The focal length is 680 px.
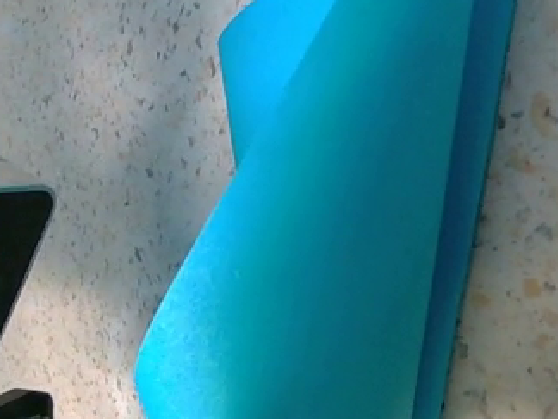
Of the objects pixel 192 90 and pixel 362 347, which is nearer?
pixel 362 347

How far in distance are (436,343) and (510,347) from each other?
1.1cm

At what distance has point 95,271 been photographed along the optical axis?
23.6 centimetres

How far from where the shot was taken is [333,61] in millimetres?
96

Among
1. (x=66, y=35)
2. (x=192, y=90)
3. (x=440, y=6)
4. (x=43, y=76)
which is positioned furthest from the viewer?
(x=43, y=76)

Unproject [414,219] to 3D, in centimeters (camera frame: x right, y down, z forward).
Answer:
(1.9, 0.1, 9.3)

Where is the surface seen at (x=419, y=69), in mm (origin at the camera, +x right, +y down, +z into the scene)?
(19, -18, 90)

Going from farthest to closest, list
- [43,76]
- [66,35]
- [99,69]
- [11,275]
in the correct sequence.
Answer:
[43,76] → [66,35] → [99,69] → [11,275]

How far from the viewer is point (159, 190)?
0.187 m

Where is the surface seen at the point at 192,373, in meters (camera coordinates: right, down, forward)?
(-0.014, 0.027, 0.111)

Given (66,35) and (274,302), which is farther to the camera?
(66,35)

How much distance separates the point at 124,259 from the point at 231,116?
83mm

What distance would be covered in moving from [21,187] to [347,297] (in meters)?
0.060

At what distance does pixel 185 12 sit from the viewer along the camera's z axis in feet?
0.550

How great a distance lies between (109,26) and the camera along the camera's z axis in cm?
20.7

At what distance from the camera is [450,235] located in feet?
0.311

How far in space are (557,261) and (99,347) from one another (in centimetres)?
18.7

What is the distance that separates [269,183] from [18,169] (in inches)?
1.99

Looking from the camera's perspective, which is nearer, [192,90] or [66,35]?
[192,90]

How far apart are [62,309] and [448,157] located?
0.704 feet

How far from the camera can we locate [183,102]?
0.171 m

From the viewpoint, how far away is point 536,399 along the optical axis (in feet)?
0.295

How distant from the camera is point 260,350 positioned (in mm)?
104
